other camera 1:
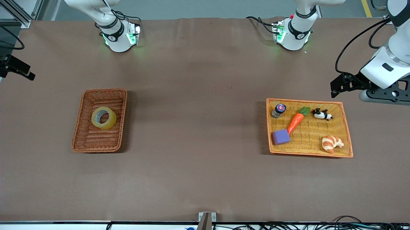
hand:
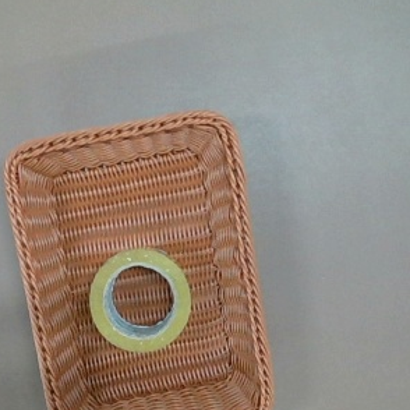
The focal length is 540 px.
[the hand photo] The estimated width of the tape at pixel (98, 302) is 10.8 centimeters.
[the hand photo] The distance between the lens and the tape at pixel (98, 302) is 58.1 centimeters.
